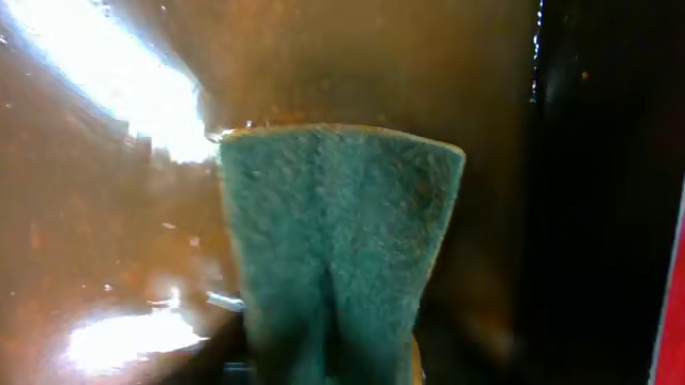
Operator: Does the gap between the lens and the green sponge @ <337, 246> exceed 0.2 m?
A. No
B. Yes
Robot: A
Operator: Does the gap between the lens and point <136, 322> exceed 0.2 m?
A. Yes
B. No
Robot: B
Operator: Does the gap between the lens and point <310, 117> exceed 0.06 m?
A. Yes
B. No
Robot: A
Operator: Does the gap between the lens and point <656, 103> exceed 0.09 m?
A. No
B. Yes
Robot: A
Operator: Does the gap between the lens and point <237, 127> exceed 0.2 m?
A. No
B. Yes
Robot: A
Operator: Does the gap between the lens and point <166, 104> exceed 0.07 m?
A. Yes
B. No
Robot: A
